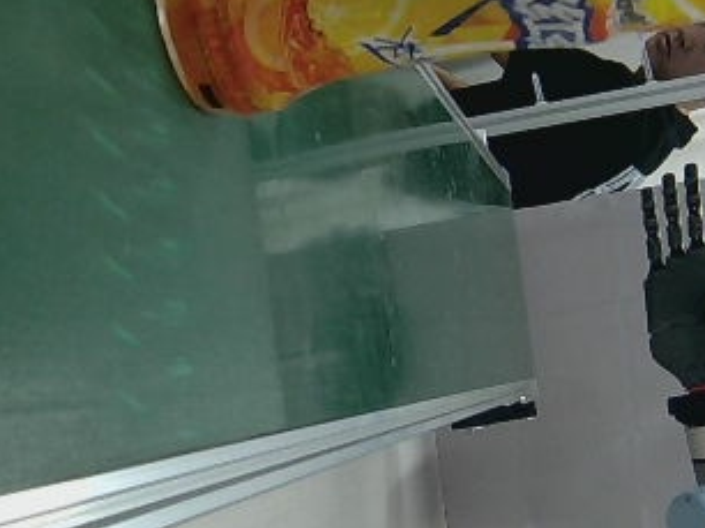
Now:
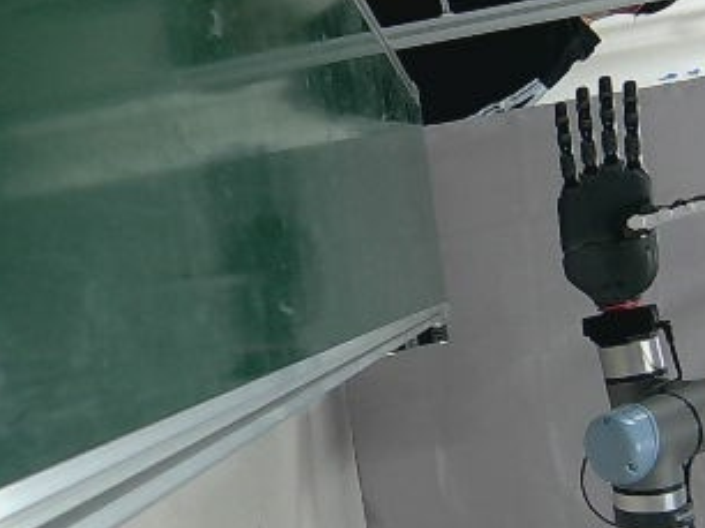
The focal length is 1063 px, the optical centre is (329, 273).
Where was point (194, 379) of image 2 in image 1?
[261, 413]
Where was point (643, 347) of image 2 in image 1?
out of view
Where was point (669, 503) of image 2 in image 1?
out of view
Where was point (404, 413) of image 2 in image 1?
[495, 489]
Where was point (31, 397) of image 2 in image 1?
[129, 407]
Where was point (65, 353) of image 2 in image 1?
[156, 379]
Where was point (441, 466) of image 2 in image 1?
out of view
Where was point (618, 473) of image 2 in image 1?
out of view
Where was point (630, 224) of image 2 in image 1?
out of view
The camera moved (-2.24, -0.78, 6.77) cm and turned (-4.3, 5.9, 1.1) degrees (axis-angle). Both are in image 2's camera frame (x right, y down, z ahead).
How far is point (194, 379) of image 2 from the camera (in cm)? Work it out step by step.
In image 1: (261, 413)
Lens distortion: small
With the camera's turn undone = (261, 413) rotated by (4.3, -5.9, -1.1) degrees = (153, 336)
Shift in y = 336 - 379 = -43 px
Pixels from centre = 336 - 273 = 63 px
Depth = (focal length * move down - pixels from centre * move ahead) / shift = (1063 * (-0.78) - 63 * 6.77) / (-43) = (-829.14 - 426.51) / (-43) = -1255.65 / (-43) = 29.2 cm
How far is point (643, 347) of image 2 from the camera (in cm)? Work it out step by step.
In image 1: out of view, so can't triangulate
Depth ~ 122.6 cm
